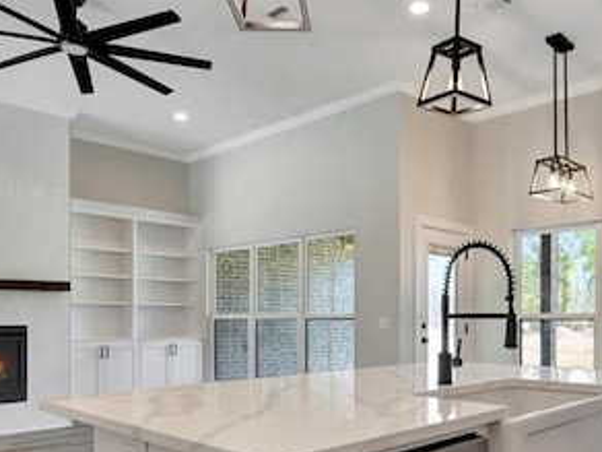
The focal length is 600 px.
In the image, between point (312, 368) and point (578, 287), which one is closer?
point (578, 287)

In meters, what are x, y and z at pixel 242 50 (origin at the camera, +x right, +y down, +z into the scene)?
(-0.42, -1.33, 5.01)

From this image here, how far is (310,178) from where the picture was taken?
6.24 m

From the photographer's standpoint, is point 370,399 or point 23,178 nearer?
point 370,399

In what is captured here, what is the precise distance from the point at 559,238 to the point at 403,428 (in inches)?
186

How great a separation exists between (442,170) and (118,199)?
3.92 m

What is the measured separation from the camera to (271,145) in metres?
6.82

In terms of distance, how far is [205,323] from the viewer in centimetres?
761

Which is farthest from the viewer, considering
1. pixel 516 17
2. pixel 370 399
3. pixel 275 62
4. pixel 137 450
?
pixel 275 62

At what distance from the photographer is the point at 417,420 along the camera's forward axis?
4.24 feet

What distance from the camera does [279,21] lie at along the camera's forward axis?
7.16 feet

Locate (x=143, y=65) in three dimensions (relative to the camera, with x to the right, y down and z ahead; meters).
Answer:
(-1.27, -1.29, 5.40)

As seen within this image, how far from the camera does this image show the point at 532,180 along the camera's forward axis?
5135 millimetres

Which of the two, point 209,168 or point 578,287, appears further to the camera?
point 209,168

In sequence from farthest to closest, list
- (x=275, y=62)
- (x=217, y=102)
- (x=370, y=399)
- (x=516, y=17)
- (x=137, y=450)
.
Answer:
(x=217, y=102) > (x=275, y=62) > (x=516, y=17) > (x=370, y=399) > (x=137, y=450)

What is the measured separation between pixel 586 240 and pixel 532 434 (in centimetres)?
416

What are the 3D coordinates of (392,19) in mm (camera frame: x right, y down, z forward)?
(663, -1397, 4365)

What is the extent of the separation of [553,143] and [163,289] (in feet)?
16.0

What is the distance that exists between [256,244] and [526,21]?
12.2ft

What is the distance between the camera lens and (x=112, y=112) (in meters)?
6.58

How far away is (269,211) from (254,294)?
0.97m

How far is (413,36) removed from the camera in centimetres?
461

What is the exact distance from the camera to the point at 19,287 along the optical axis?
234 inches
